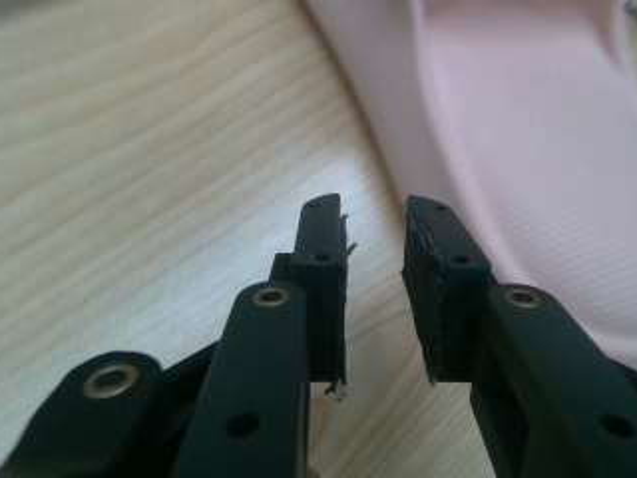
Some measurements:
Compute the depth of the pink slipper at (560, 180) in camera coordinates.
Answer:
11.7 cm
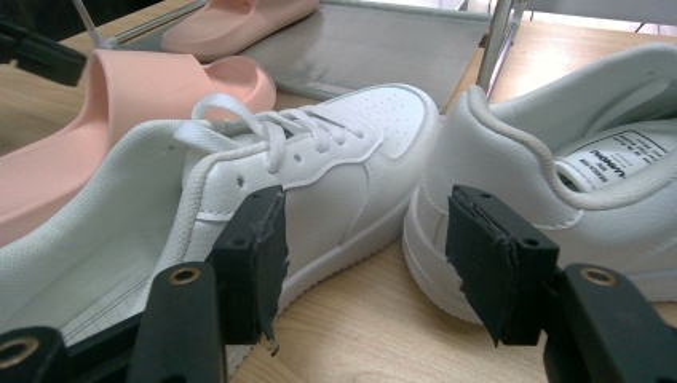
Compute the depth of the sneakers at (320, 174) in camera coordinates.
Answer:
14.8 cm
